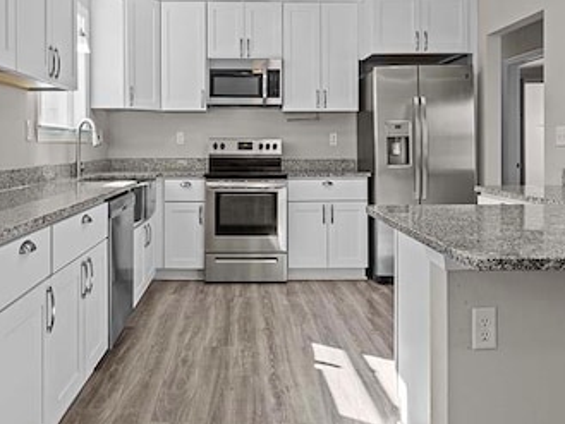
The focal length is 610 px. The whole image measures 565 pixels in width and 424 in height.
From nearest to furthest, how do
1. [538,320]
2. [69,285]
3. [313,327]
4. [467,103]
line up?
[538,320]
[69,285]
[313,327]
[467,103]

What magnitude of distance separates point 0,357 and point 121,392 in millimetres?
1174

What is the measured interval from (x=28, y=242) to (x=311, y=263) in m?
3.44

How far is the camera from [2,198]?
2678 mm

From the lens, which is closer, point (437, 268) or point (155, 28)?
point (437, 268)

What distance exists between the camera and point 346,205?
5.16 metres

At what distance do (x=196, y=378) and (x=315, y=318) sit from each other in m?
1.25

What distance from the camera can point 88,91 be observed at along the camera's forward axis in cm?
479

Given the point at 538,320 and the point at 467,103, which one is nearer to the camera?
the point at 538,320

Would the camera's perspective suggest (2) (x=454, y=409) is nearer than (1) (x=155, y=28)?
Yes

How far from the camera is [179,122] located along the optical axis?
220 inches

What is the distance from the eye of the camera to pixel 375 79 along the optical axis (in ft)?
16.1

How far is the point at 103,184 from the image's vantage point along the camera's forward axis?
365 cm

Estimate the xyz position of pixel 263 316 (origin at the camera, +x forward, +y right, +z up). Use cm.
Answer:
(412, -13, -69)

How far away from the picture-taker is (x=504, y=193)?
343 centimetres

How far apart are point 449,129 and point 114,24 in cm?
284

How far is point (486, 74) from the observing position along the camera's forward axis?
16.2ft

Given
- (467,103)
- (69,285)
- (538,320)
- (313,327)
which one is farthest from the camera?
(467,103)

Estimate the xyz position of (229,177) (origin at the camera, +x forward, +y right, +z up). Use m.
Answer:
(5.06, -0.45, 0.29)

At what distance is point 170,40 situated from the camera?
5151 mm

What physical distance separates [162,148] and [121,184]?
195 cm

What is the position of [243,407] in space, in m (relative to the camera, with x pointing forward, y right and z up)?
(2.72, -0.18, -0.84)

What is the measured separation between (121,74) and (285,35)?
1472mm
